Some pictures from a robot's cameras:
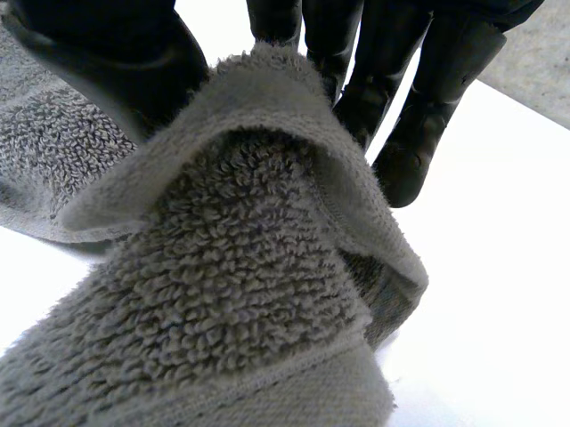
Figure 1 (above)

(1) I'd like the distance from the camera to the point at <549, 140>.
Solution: about 459 mm
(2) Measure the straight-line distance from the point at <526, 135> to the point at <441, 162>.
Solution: about 194 mm
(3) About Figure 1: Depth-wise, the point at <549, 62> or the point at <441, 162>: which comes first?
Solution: the point at <441, 162>
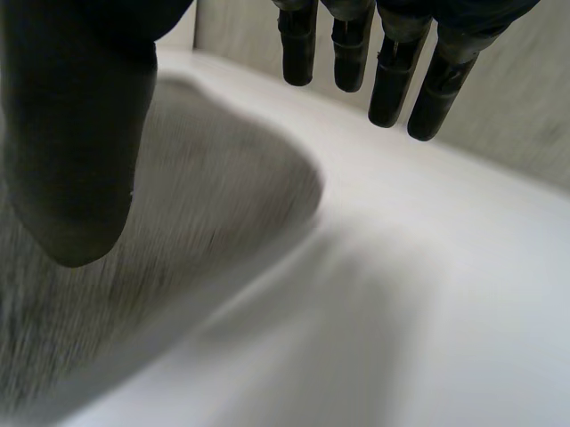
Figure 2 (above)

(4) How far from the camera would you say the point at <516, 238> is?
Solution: about 360 mm
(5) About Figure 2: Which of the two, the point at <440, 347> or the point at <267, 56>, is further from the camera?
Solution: the point at <267, 56>
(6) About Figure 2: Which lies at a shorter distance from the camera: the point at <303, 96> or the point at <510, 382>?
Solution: the point at <510, 382>
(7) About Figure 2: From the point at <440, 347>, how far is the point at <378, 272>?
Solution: about 70 mm
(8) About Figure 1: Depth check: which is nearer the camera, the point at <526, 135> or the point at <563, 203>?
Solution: the point at <563, 203>
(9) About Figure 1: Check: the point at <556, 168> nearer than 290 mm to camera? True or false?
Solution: false
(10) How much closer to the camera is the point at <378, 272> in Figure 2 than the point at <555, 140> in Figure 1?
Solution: 181 mm
